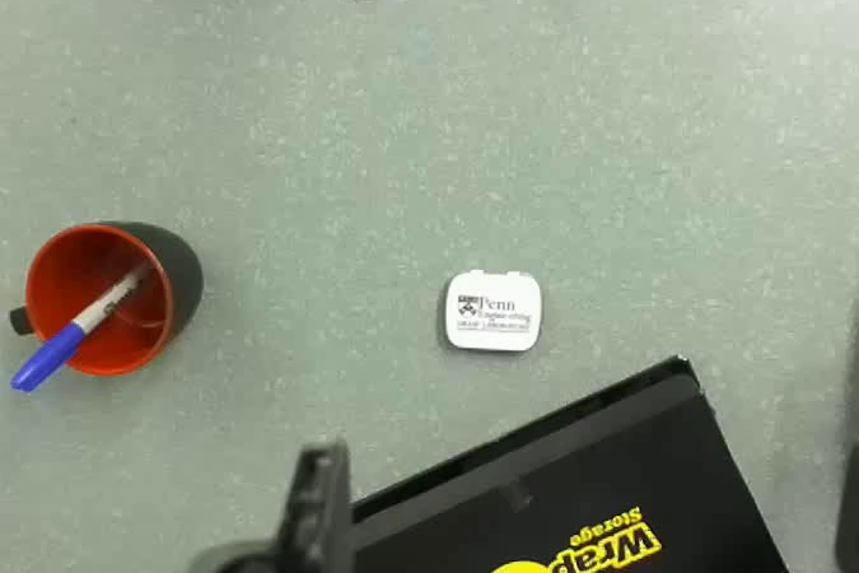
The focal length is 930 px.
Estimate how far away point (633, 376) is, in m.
0.60
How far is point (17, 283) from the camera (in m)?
0.63
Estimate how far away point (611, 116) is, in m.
0.57
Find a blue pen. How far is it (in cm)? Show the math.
Location: (59, 345)
Endpoints: (18, 388), (138, 268)
Size in the image = sqrt((138 - 18)^2 + (388 - 268)^2) = 170 px
Real size ≈ 10.4 cm
Distance from the camera = focal length * real size / size in the image = 930 * 10.4 / 170 = 56.9 cm
